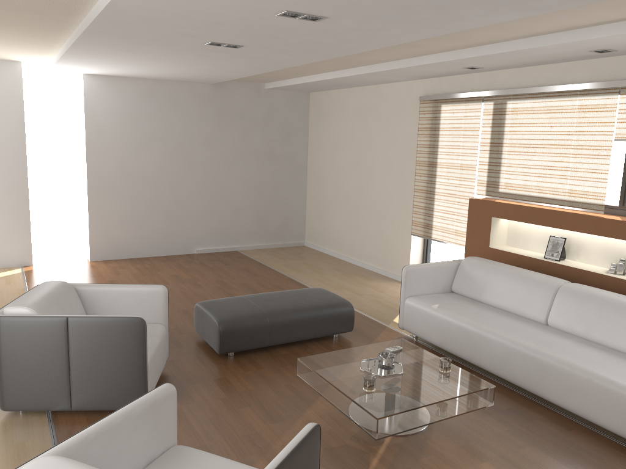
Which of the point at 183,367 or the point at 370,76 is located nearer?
the point at 183,367

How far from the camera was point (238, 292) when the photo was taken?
6214 mm

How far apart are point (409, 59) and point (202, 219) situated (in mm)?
4124

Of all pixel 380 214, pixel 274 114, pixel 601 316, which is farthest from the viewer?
pixel 274 114

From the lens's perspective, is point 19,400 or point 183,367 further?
point 183,367

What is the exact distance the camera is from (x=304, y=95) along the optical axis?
870cm

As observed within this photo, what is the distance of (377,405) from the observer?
304cm

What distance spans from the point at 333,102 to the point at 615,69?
435cm

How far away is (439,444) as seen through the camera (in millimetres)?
3211

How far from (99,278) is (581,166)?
17.8 ft

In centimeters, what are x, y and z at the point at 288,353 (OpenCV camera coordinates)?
(-21, 99, 450)

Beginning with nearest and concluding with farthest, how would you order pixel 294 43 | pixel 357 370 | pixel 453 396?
pixel 453 396, pixel 357 370, pixel 294 43

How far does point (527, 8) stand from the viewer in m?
3.01

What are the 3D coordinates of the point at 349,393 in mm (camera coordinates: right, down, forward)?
(212, 929, 3163)

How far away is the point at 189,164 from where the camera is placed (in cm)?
796

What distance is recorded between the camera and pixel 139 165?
7599 mm

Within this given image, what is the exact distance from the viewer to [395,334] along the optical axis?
16.5 ft

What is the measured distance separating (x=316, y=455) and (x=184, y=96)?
658 centimetres

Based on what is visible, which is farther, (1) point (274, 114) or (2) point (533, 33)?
(1) point (274, 114)

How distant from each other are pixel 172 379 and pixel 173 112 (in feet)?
15.7

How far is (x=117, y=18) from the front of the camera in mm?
3636

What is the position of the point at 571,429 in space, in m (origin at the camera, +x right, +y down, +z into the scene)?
(1.64, 1.24, 3.43)

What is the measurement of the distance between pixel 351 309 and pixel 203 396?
163 centimetres
